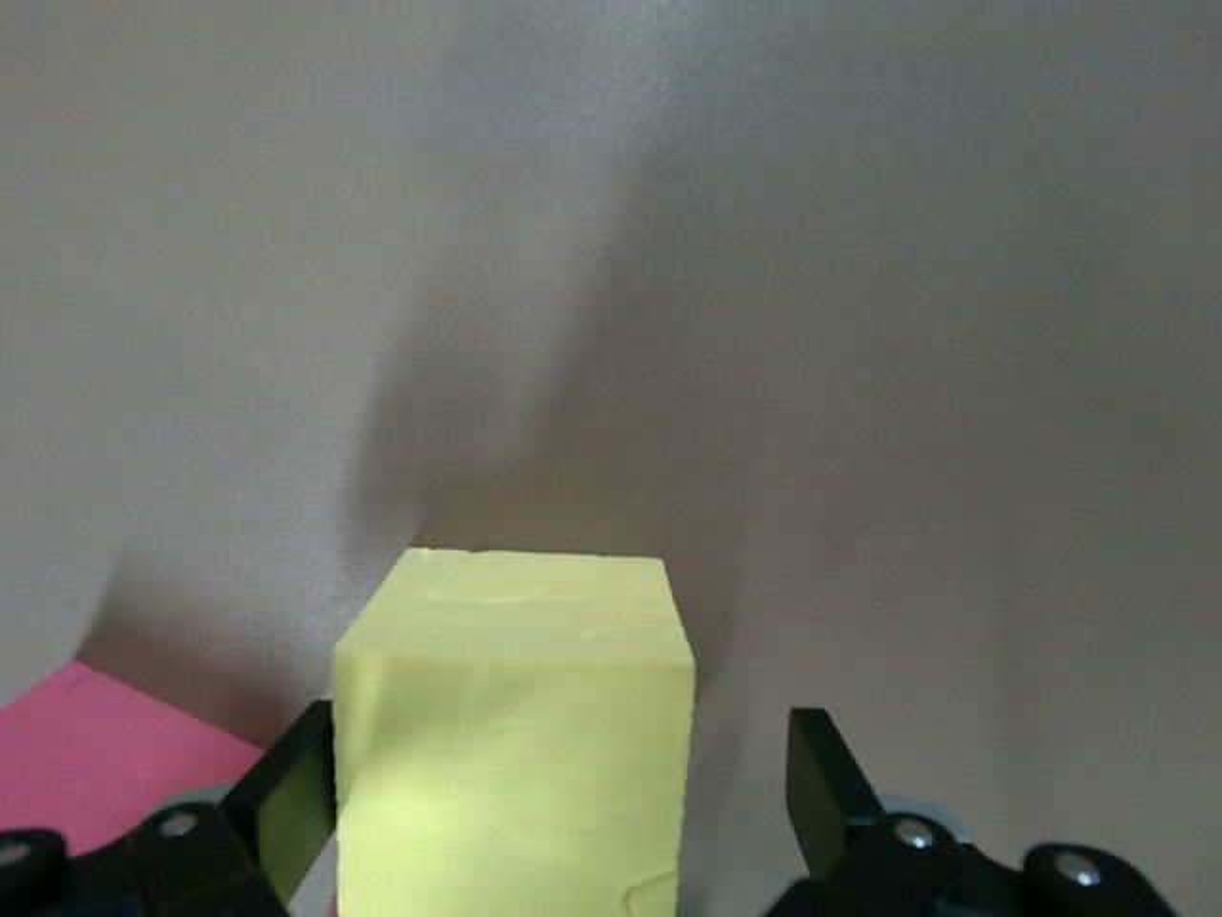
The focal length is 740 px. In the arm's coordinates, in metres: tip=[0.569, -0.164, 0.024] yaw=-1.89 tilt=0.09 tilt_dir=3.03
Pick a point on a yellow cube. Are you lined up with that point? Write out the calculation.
Yellow cube: pixel (512, 734)
Spot straight below the gripper: (570, 746)
Gap right in the picture ~ -0.009 m
Gap up in the picture ~ 0.020 m
Picture right, in the arm's axes = (cos(yaw), sin(yaw)) = (cos(-1.89), sin(-1.89)) = (-0.314, -0.949)
Picture up, in the arm's axes = (-sin(yaw), cos(yaw)) = (0.949, -0.314)
Move = gap right * picture right + gap up * picture up = -0.009 * (-0.314, -0.949) + 0.020 * (0.949, -0.314) = (0.022, 0.002) m
Goal = tip + move = (0.569, -0.164) + (0.022, 0.002) = (0.591, -0.162) m
Length of the move = sqrt(0.022**2 + 0.002**2) = 0.022 m
Lined up (within 0.02 m)? 0.022 >= 0.02, so no
